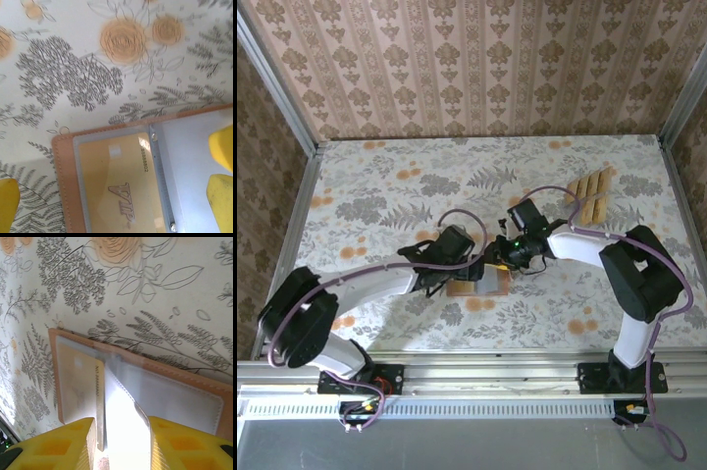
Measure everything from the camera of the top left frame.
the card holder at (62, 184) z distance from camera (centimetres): 13.8
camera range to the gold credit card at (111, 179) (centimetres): 14.0
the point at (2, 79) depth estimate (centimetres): 14.3
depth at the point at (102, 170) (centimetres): 13.9
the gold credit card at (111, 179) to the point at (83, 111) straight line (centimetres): 5.7
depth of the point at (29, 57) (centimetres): 14.9
